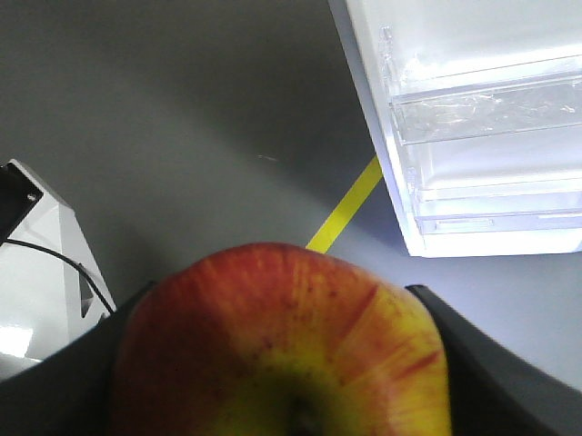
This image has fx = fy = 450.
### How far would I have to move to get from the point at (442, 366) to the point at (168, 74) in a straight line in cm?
174.1 cm

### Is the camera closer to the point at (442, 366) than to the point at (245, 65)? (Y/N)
Y

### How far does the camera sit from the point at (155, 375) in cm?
7.7 cm

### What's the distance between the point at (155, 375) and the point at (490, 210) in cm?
64.3 cm

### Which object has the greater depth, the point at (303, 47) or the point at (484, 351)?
The point at (303, 47)

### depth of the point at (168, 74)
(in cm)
167.7 cm

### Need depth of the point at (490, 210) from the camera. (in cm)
64.0 cm

